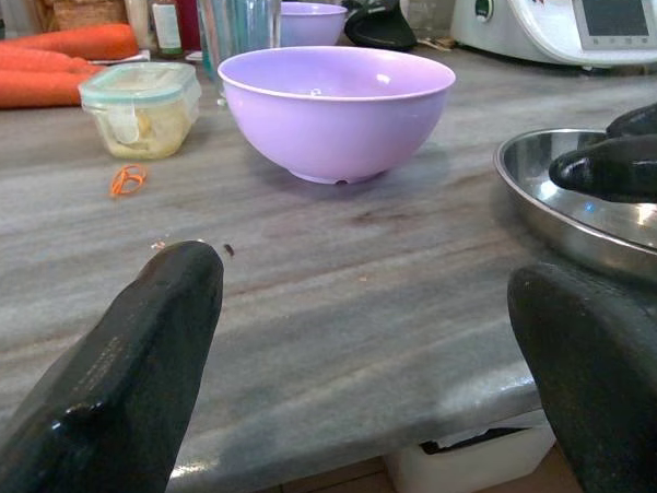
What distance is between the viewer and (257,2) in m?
0.368

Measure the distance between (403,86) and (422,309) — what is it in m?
0.189

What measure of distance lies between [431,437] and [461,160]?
21.3cm

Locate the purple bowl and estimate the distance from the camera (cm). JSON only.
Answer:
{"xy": [338, 107], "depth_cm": 20.8}

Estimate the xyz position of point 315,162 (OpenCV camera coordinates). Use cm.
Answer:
(-0.7, -4.6, 24.3)

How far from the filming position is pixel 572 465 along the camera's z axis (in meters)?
0.076

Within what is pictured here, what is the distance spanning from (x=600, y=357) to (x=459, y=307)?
0.113 m

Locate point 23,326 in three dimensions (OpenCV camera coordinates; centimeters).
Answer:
(-11.7, 3.1, 17.1)

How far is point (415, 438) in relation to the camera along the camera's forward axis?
0.454 feet

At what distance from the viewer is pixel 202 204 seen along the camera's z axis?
25.2cm

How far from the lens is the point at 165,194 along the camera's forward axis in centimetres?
26.2

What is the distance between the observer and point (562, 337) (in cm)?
8.0

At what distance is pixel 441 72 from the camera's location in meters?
0.276

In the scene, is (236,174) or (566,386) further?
(236,174)

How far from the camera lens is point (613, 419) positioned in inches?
2.57

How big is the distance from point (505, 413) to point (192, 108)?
276 millimetres

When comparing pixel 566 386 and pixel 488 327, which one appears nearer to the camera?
pixel 566 386

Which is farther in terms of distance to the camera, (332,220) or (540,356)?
(332,220)
